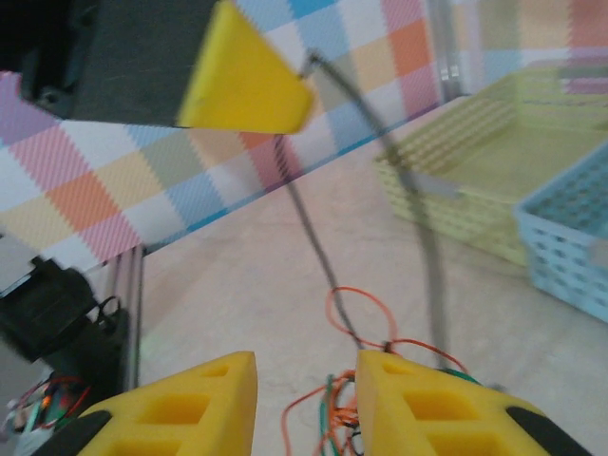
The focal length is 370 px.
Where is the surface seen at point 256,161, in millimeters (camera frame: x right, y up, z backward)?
(-86, 133, -736)

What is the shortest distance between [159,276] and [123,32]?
21.04 inches

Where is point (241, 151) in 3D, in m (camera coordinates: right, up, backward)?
(-0.111, 0.150, -0.719)

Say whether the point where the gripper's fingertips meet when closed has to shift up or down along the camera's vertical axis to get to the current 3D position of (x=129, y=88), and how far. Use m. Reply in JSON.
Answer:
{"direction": "up", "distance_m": 0.074}

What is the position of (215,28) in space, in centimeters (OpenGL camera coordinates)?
(-2.2, 5.2, -9.6)

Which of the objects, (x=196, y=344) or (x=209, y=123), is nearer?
(x=209, y=123)

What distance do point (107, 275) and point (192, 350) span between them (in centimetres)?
32.7

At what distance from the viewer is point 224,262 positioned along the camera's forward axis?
1.813 feet

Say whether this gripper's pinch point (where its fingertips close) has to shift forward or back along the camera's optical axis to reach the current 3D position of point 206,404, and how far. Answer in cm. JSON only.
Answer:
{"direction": "back", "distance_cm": 2.4}

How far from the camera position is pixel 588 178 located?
0.315 m

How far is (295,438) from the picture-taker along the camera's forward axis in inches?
11.42

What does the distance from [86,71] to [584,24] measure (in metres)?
0.672

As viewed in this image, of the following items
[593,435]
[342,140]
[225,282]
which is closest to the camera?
[593,435]

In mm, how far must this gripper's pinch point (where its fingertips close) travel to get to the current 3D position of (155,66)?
89

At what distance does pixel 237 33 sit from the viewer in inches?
3.81

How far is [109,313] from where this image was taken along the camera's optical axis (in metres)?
0.541

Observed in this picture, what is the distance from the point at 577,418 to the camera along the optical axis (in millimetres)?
235

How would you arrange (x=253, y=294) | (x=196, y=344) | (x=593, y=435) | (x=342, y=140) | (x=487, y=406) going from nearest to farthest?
(x=487, y=406) → (x=593, y=435) → (x=196, y=344) → (x=253, y=294) → (x=342, y=140)

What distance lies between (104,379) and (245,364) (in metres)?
0.417

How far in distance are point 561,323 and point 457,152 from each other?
0.983 ft

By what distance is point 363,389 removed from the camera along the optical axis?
8.3 centimetres

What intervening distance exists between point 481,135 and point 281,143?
0.363 m

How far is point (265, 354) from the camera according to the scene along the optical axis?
0.373 meters

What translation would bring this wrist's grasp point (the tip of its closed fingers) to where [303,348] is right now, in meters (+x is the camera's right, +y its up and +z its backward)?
(0.002, -0.081, -0.270)

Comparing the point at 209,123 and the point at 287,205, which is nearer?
the point at 209,123

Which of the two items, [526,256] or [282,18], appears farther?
[282,18]

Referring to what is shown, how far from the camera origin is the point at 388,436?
0.061 meters
